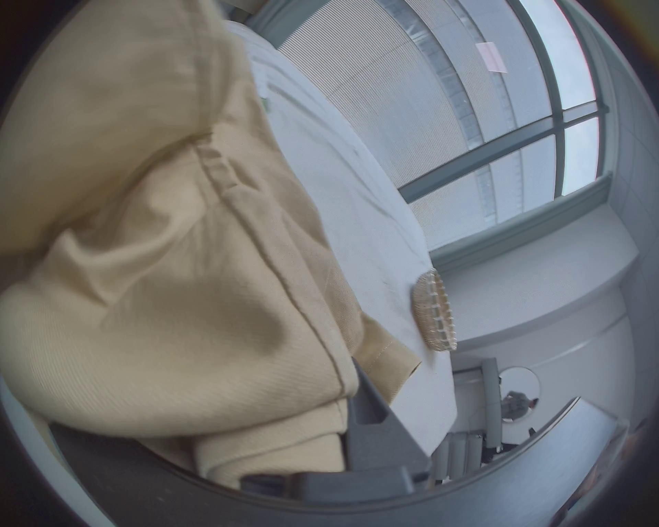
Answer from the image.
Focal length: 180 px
Operator: Estimate the distance between the camera and the point at [455, 279]. Round it.
Robot: The distance from the camera to the point at [455, 279] is 167 centimetres.
Operator: Of the point at [455, 160] and the point at [415, 280], which one is farther from the camera?
Robot: Between the point at [415, 280] and the point at [455, 160], the object deeper in the scene is the point at [455, 160].
Operator: In the actual world, the point at [415, 280] is how far from the point at [455, 279]? Round it.
Robot: The 3D distance between the point at [415, 280] and the point at [455, 279] comes to 151 centimetres.
